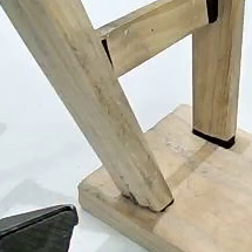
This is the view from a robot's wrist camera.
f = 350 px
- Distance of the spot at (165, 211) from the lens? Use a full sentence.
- The spot at (165, 211) sits 24.7 cm from the camera.
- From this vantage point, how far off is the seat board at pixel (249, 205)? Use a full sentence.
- Seen from the camera, the seat board at pixel (249, 205) lies at a depth of 24.4 cm.
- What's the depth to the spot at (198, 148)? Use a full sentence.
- The camera depth at the spot at (198, 148) is 29.8 cm.
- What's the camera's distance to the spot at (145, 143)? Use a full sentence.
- The camera depth at the spot at (145, 143) is 21.3 cm.
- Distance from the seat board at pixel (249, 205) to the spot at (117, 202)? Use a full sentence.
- The straight-line distance between the spot at (117, 202) and the seat board at pixel (249, 205) is 9.6 cm.
